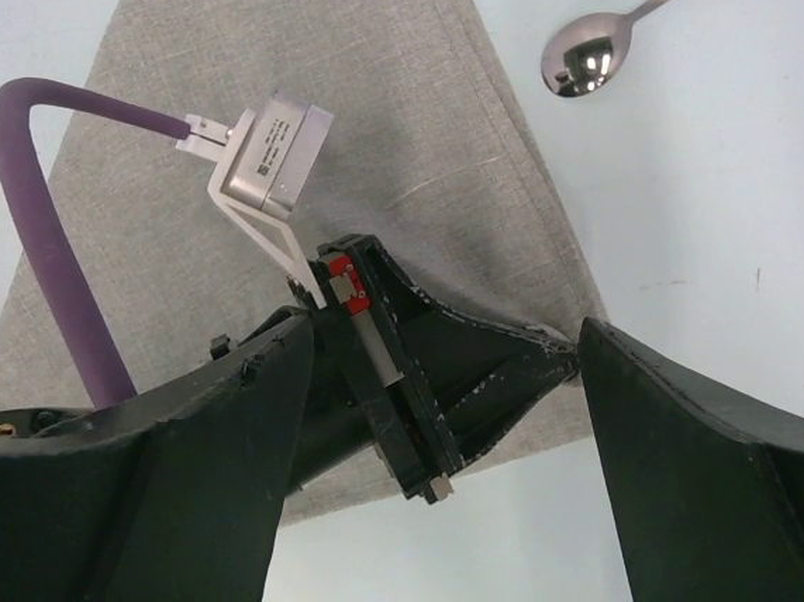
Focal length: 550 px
Question: Say whether the cloth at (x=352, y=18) is left of the gripper.
Answer: Yep.

Question: How far away along the pointing direction is the cloth from the gripper fingertips? (Unit: centimetres)
Answer: 23.0

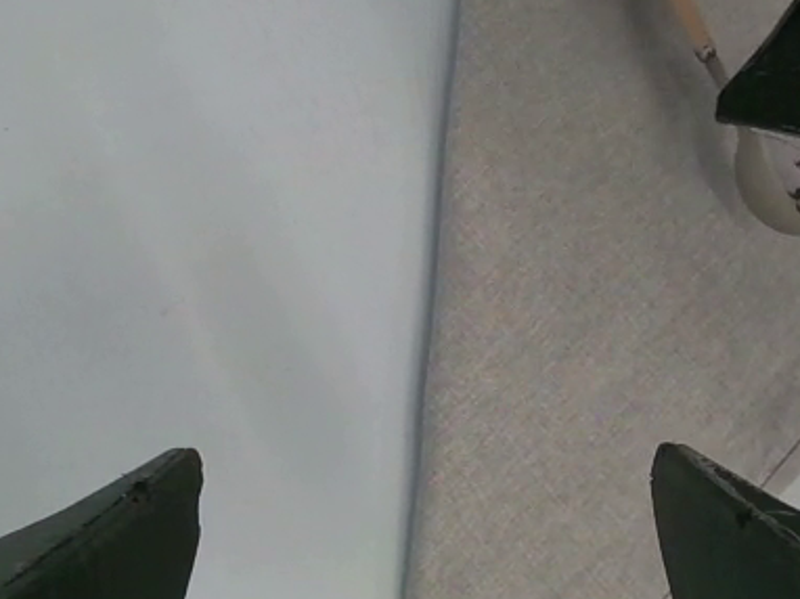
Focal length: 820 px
Question: Say whether the cloth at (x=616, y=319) is left of the gripper.
Answer: Nope.

Question: How far away along the pointing direction is the cloth from the gripper fingertips? (Unit: centimetres)
Answer: 15.7

